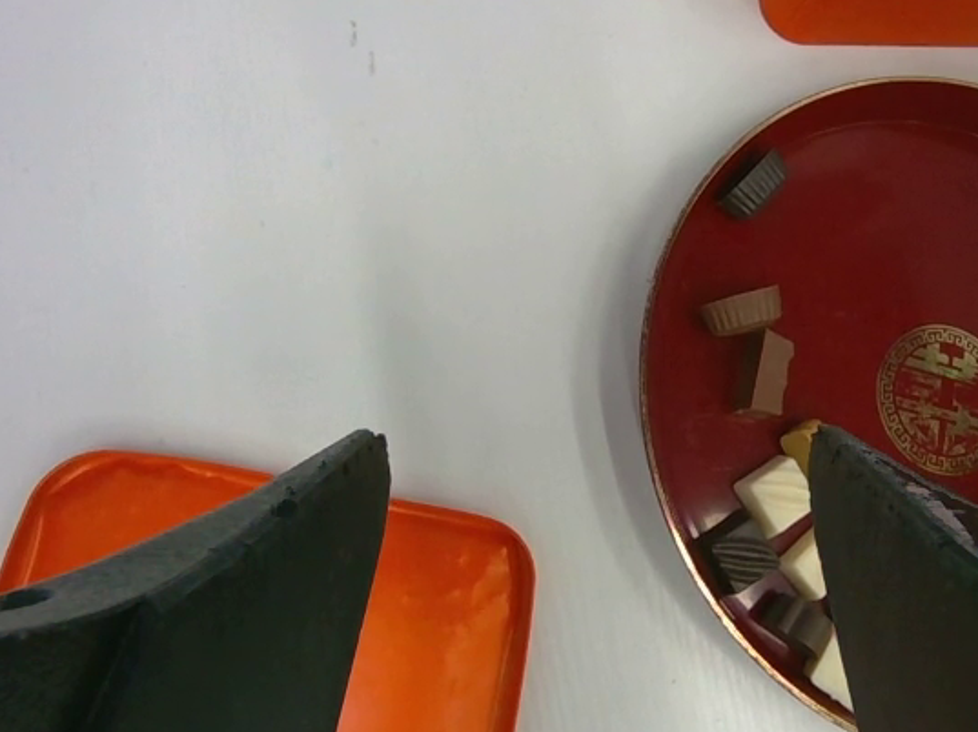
If this photo were mirrored horizontally, on which side of the gripper would the round tan emblem appear, right or left?
[A] left
[B] right
Answer: A
Of the two sideways gaps around the round tan emblem, is the gap to the left border the smaller one?
[A] yes
[B] no
Answer: B
To set a cup down as far from the red plate at (960, 235) as possible, which side of the image should it go on, left or right?
[A] left
[B] right
Answer: A
